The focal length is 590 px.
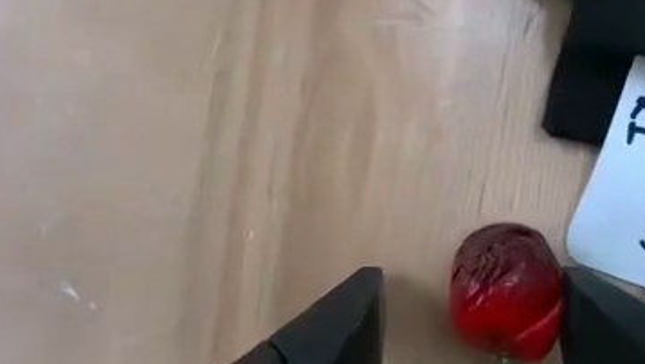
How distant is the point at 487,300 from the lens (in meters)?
0.10

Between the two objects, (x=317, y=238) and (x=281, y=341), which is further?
(x=317, y=238)

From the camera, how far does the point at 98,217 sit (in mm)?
113

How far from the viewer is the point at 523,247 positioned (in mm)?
96

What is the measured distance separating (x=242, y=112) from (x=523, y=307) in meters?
0.06

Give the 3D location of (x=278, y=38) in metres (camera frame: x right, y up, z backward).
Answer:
(-0.008, 0.027, -0.112)

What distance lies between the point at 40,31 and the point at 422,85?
6.9 cm

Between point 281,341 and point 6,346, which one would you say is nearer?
point 281,341

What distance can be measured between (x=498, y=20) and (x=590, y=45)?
0.060 feet

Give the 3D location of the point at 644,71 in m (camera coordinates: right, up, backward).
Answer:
(0.061, 0.021, -0.103)

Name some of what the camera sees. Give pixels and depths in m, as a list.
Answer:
- small red cherry (505, 287): 0.094 m

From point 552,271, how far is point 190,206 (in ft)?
0.22

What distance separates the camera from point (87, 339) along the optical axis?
0.11 m

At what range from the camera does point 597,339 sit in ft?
0.26

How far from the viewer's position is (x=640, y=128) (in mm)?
103

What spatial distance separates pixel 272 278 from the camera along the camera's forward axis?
11.0 cm

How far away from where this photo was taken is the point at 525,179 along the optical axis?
0.354ft
